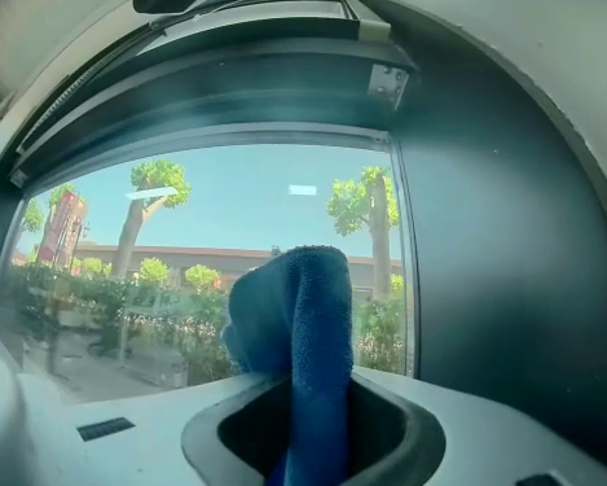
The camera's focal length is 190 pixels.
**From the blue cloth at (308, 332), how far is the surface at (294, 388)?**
2.7 cm.

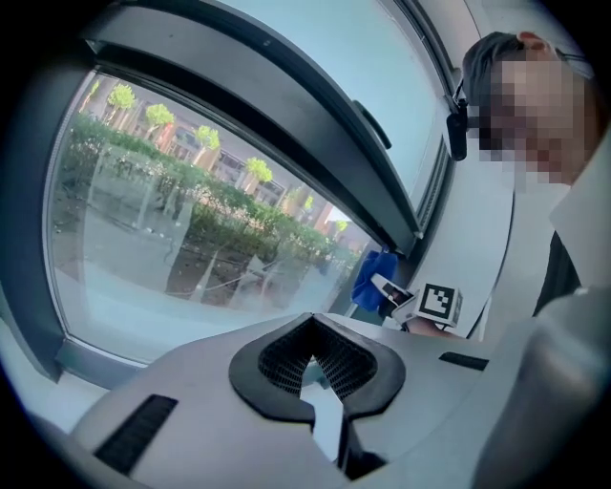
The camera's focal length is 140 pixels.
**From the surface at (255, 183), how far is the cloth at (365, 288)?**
32.2 cm.

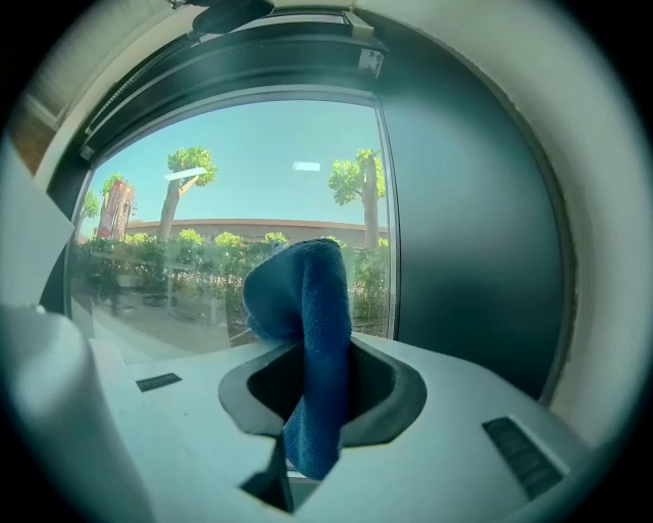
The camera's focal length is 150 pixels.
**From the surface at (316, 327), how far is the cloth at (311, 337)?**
0.7 cm.

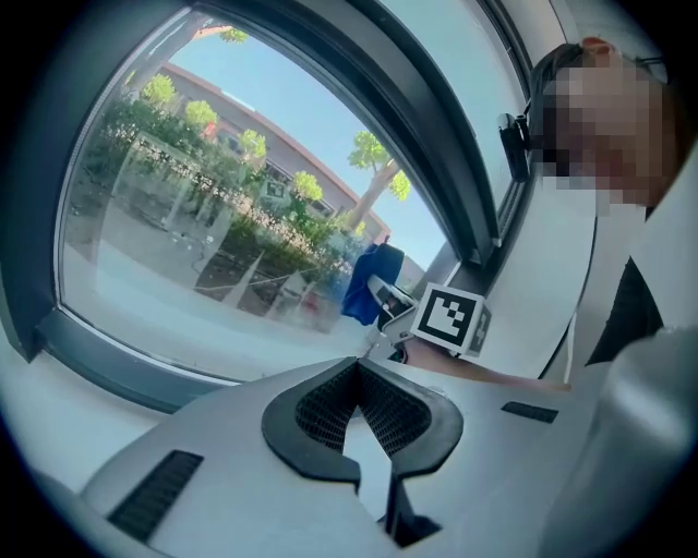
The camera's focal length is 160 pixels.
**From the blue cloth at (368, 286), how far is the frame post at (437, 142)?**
25.8 cm.

